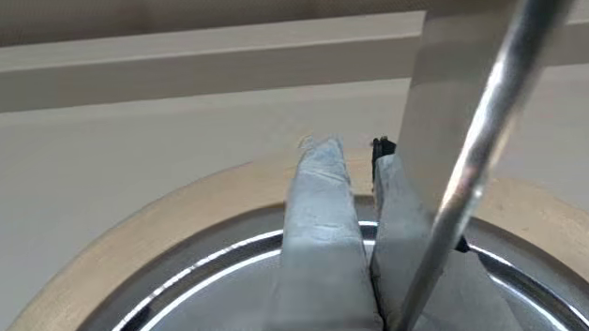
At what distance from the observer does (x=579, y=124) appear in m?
0.26

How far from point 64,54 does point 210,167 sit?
0.260ft

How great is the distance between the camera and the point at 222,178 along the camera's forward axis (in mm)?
246

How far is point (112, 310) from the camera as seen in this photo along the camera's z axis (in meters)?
0.22

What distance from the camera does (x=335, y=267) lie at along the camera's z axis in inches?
3.61

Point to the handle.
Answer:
[510,35]

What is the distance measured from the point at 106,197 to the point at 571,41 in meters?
0.22

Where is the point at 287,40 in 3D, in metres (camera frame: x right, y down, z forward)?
(-0.003, -0.054, 0.264)

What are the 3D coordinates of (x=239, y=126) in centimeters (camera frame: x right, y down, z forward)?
(-2.4, -1.7, 26.9)

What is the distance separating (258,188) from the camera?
0.24 m

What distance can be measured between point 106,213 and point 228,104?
0.234ft

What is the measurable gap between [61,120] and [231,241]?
0.339ft

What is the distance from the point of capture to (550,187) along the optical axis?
249mm

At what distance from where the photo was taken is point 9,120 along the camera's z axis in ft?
0.91

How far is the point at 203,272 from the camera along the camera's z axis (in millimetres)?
224
